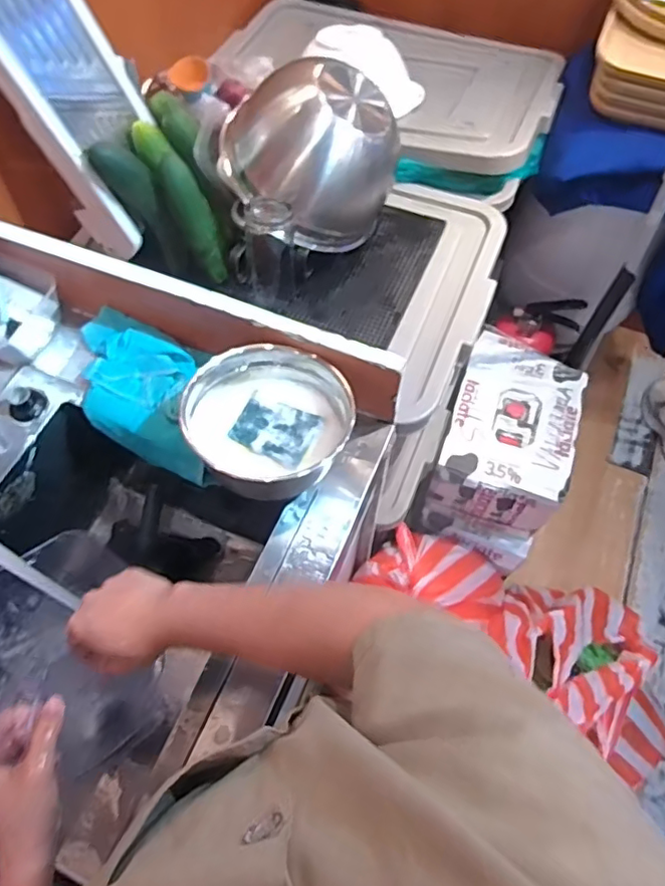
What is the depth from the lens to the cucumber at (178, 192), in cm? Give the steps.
Opposite edges: (141, 121), (225, 281)
Actual size parallel to the image plane ≈ 24.7 cm
Size in the image = sqrt((225 - 141)^2 + (281 - 121)^2) = 181 px
Focal length ≈ 580 px
Distance from the camera = focal length * actual size / size in the image = 580 * 24.7 / 181 = 79.1 cm
